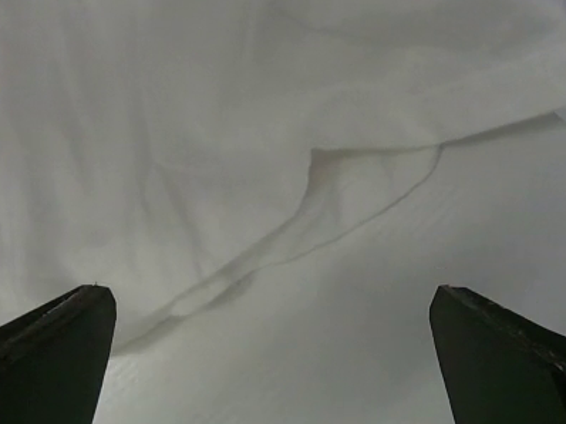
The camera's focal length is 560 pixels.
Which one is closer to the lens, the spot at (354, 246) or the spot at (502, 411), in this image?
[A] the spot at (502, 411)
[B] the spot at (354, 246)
[A] the spot at (502, 411)
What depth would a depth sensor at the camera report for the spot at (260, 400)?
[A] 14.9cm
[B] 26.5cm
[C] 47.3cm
[B] 26.5cm
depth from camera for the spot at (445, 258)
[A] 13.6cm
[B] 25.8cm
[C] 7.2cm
[B] 25.8cm
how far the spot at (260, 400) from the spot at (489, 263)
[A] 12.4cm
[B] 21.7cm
[A] 12.4cm
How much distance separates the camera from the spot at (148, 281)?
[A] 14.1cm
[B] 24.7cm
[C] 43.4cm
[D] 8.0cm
[B] 24.7cm
